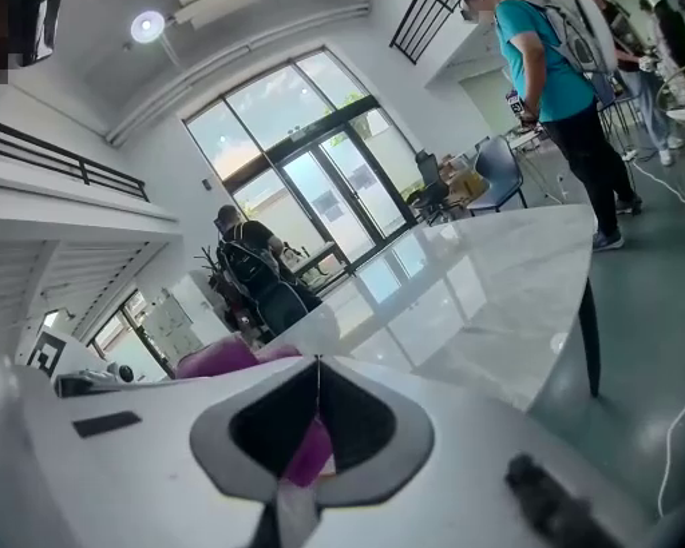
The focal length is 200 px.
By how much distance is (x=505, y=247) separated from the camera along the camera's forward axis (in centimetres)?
37.9

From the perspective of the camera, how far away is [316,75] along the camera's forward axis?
128.61 inches

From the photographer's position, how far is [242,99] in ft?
9.684

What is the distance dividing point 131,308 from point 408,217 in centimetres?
605.8

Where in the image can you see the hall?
(549, 64)

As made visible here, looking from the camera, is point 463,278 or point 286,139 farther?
point 286,139

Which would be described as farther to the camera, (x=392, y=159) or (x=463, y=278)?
(x=392, y=159)

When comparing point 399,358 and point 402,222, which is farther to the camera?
point 402,222

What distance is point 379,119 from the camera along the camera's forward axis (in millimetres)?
3656

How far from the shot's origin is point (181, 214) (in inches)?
108.58

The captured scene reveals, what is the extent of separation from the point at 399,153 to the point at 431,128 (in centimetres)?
87.4

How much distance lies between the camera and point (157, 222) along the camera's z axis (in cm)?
223.9

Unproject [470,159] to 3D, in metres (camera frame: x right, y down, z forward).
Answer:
(2.547, -2.154, 3.309)

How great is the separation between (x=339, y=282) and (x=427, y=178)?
7.551 feet

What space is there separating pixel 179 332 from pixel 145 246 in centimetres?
167.8

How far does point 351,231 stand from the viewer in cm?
379.3

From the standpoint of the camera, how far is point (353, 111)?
11.292 ft

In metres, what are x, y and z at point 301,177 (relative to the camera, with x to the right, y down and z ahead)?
(-0.740, -1.818, 3.479)
